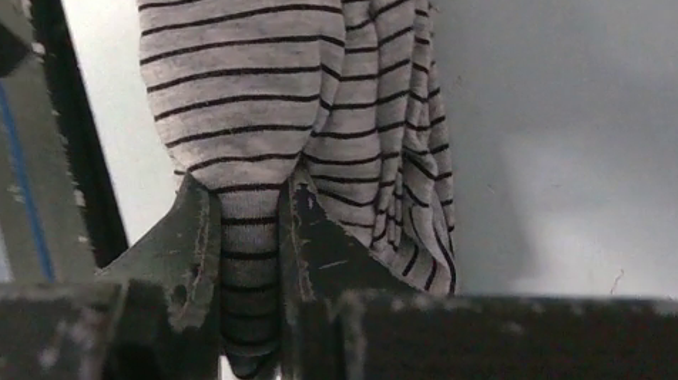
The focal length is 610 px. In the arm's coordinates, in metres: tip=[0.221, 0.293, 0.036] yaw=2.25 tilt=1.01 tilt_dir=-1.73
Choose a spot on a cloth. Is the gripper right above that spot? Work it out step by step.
Cloth: pixel (285, 0)
Spot straight below the gripper: (332, 151)
Offset right in the image ~ 0.020 m, after correcting for the viewing angle (in raw pixels, the point is left of the landing spot)
Offset up in the image ~ 0.043 m
Image right, in the arm's axes = (cos(yaw), sin(yaw)) = (cos(2.25), sin(2.25)) = (-0.628, 0.778)
Image up, in the arm's axes = (-sin(yaw), cos(yaw)) = (-0.778, -0.628)
Move = offset right * image right + offset up * image up = 0.020 * (-0.628, 0.778) + 0.043 * (-0.778, -0.628) = (-0.046, -0.011) m
Goal = tip + move = (0.221, 0.293) + (-0.046, -0.011) = (0.175, 0.282) m
Distance to move = sqrt((-0.046)**2 + (-0.011)**2) = 0.047 m
Lined up (within 0.02 m)? 0.047 >= 0.02, so no
